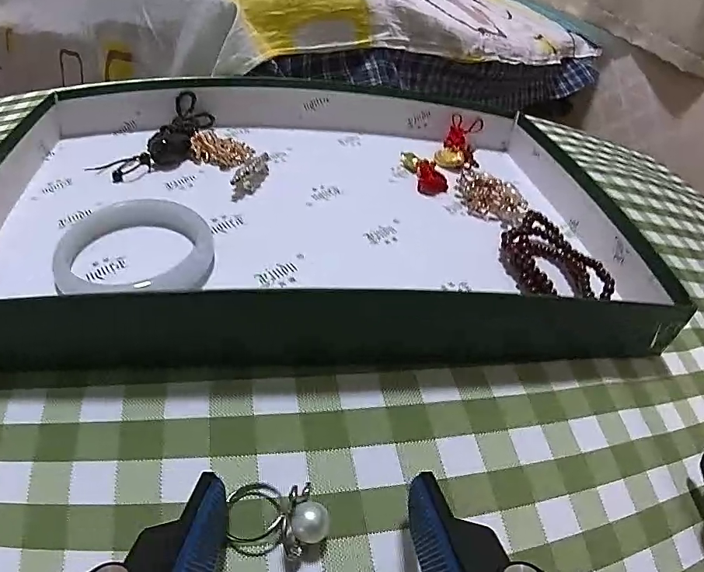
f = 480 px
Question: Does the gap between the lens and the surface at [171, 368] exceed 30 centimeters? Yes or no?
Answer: No.

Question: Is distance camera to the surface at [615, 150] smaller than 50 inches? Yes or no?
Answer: Yes.

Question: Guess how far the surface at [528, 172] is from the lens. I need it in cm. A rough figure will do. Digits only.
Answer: 32

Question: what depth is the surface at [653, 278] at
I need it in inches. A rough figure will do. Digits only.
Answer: 8

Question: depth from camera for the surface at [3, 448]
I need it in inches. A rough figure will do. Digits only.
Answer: 5

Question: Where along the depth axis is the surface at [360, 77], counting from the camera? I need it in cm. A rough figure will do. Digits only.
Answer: 61

